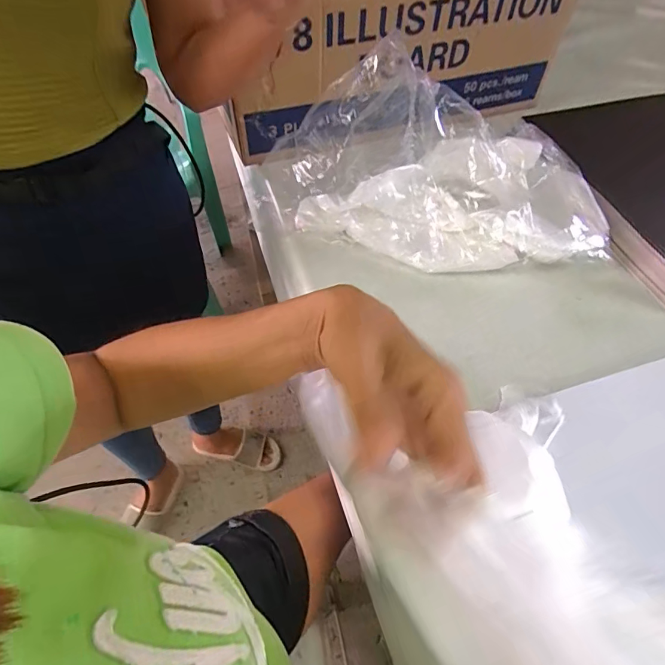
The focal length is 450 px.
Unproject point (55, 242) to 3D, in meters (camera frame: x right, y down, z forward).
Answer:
(-0.329, -0.107, 0.538)

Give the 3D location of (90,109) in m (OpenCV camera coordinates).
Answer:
(-0.232, -0.214, 0.433)

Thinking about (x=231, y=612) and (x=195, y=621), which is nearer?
(x=195, y=621)

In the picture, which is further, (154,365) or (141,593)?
(154,365)

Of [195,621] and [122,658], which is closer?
[122,658]

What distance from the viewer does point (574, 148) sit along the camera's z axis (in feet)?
2.741

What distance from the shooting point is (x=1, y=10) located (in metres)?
0.346

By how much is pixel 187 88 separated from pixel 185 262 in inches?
15.31

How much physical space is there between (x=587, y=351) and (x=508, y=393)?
11.2 cm

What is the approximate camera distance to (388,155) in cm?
47.4

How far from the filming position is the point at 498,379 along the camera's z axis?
1.525 ft

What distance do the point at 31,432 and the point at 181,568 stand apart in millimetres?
98

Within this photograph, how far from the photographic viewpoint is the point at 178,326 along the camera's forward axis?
32.8cm

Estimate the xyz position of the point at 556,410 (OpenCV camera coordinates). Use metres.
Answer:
(0.218, 0.076, 0.440)

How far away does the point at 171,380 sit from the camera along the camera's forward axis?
0.310m

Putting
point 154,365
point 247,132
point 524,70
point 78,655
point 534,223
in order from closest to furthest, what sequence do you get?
point 78,655, point 154,365, point 534,223, point 247,132, point 524,70

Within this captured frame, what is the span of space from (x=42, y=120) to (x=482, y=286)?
1.586 ft

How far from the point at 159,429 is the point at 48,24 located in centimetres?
113.1

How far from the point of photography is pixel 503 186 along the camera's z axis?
0.557 meters

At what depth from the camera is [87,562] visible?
0.187 m

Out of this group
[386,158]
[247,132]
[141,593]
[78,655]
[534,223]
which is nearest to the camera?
[78,655]

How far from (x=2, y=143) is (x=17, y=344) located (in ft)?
1.018

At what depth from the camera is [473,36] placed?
2.148 ft
